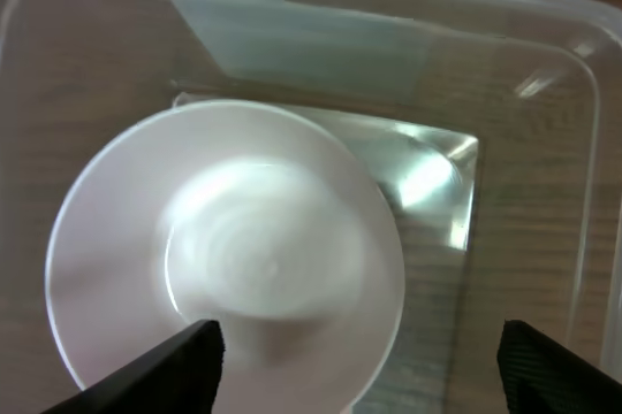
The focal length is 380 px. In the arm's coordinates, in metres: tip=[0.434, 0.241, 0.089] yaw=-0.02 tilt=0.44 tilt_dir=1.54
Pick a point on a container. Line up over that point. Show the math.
Container: at (525, 74)
Spot straight below the gripper: (354, 276)
Offset right in the picture ≈ 0.086 m
Offset up in the picture ≈ 0.103 m
Picture right, in the arm's axes = (cos(yaw), sin(yaw)) = (cos(-0.02), sin(-0.02)) = (1.000, -0.020)
Picture up, in the arm's axes = (-sin(yaw), cos(yaw)) = (0.020, 1.000)
Move = offset right * picture right + offset up * picture up = 0.086 * (1.000, -0.020) + 0.103 * (0.020, 1.000) = (0.088, 0.101) m
Goal = tip + move = (0.434, 0.241) + (0.088, 0.101) = (0.522, 0.342) m
Distance to move = sqrt(0.088^2 + 0.101^2) = 0.134 m
Lined up to begin with (within 0.02 m)? 0.134 >= 0.02, so no
